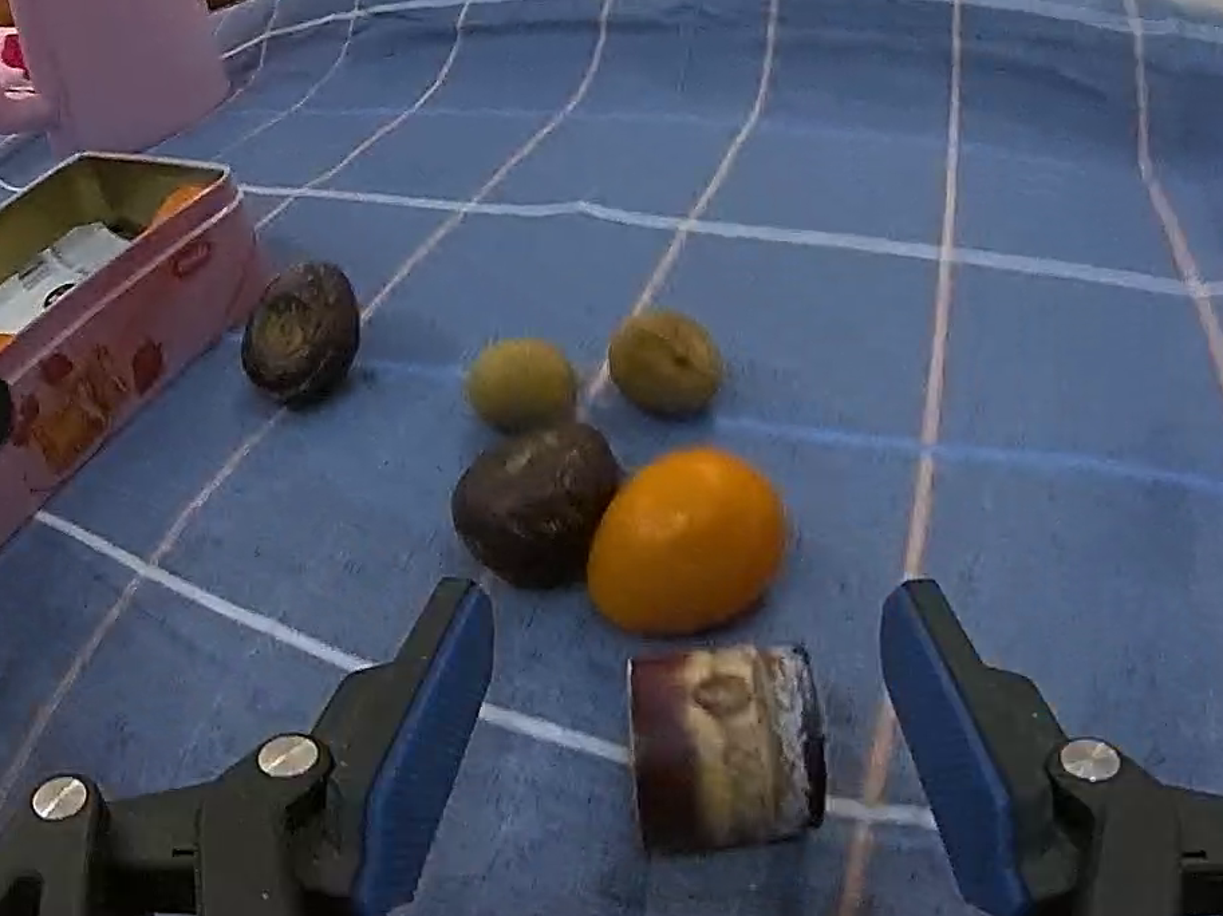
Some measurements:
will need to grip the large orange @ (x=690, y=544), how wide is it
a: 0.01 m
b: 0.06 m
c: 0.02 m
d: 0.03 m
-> d: 0.03 m
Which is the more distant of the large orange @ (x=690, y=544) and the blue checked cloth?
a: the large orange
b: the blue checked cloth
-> b: the blue checked cloth
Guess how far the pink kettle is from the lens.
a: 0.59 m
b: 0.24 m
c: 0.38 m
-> c: 0.38 m
